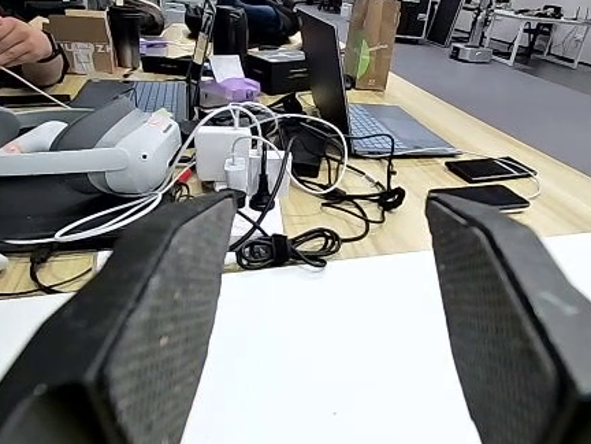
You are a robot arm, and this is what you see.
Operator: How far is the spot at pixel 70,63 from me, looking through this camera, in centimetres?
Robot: 115.8
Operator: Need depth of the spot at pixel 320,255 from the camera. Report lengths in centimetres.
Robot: 51.3
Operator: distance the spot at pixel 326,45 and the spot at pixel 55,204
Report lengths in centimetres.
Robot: 54.7
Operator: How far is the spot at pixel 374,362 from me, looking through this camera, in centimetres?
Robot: 38.4
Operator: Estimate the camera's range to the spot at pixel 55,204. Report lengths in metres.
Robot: 0.536
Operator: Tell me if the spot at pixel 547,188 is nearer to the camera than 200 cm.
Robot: Yes
